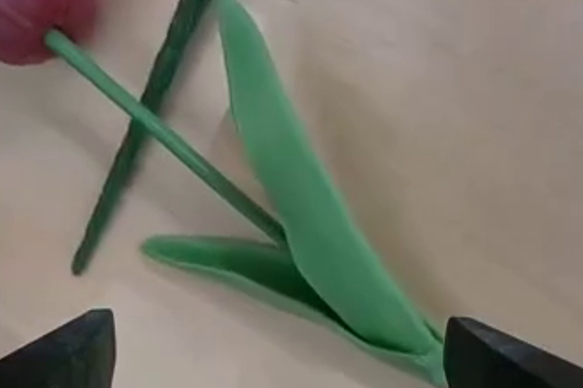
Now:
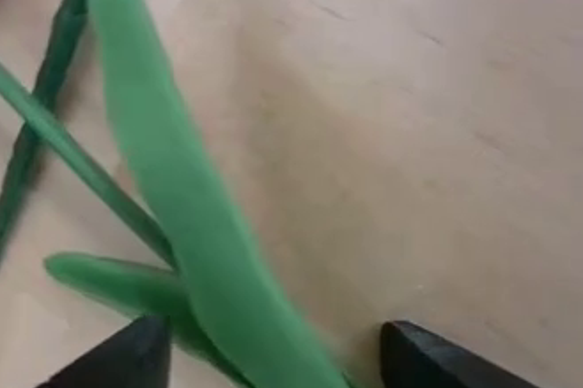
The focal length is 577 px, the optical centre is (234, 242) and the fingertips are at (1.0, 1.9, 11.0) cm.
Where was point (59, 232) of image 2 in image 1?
[149, 221]
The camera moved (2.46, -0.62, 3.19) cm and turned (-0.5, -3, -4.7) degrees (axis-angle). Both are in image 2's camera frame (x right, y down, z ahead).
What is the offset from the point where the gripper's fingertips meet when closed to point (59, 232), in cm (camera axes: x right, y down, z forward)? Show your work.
In image 1: (149, 221)
Lens distortion: small
Corrected for the turn = (149, 221) rotated by (0.5, 3, 4.7) degrees = (182, 210)
Parallax in x = 182 - 59 = 123 px
Pixels from centre = 182 - 234 = -52 px
Depth = (focal length * move right - pixels from centre * move ahead) / parallax = (577 * 2.46 - (-52) * 3.19) / 123 = (1419.42 - (-165.88)) / 123 = 1585.3 / 123 = 12.9 cm
Right of the camera = (x - centre x) * depth / focal length = (59 - 234) * 12.9 / 577 = -3.9 cm
Down from the camera = (y - centre y) * depth / focal length = (232 - 242) * 12.9 / 577 = -0.2 cm
From the fingertips = (right, down, depth) - fingertips = (-3.9, -0.2, 12.9) - (1.0, 1.9, 11.0) = (-4.9, -2.1, 1.9) cm
Between the fingers? no
